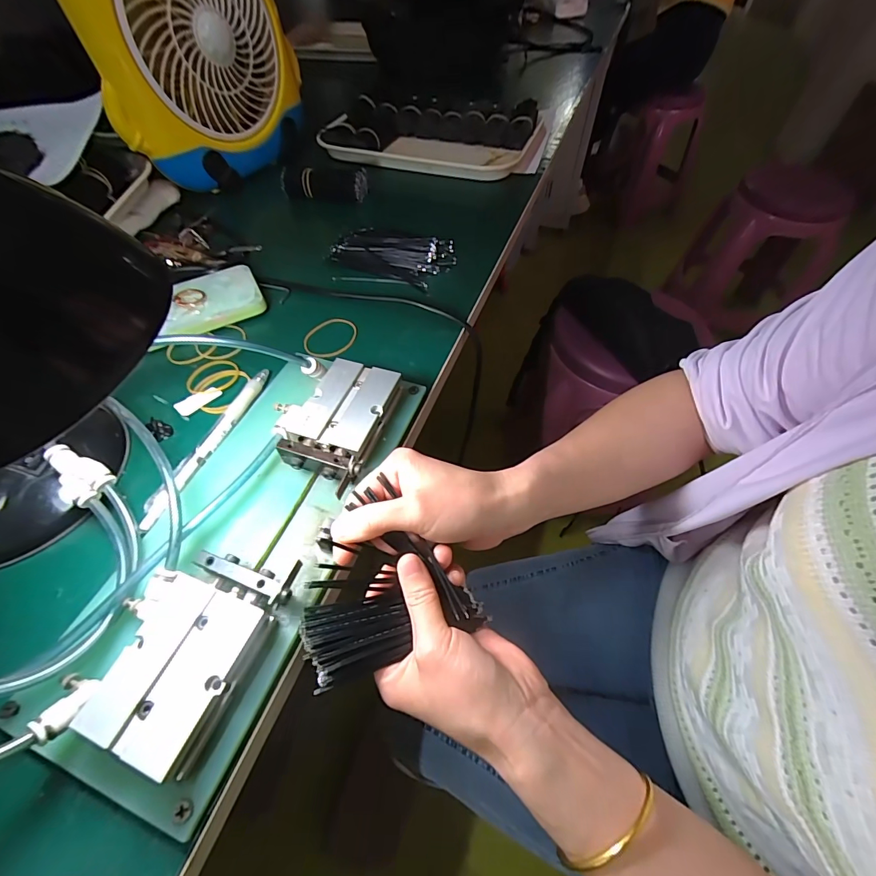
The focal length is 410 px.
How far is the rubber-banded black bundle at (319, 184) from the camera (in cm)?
52.4
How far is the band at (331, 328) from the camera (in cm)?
37.5
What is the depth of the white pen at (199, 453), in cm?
30.2
